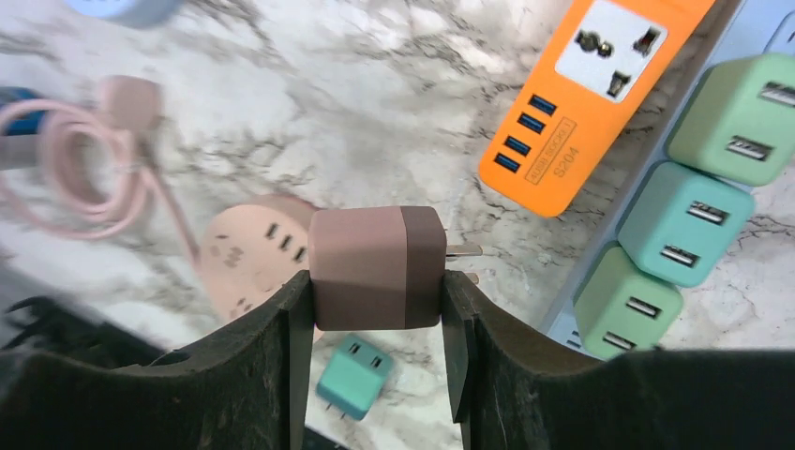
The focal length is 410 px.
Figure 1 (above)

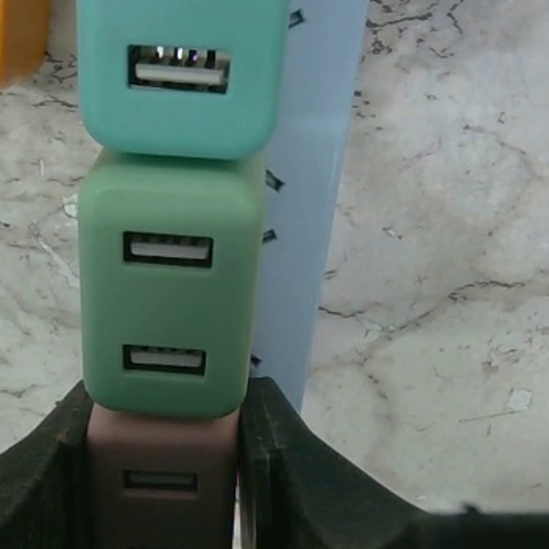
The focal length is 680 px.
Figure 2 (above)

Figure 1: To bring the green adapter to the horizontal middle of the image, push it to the left.
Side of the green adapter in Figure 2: left.
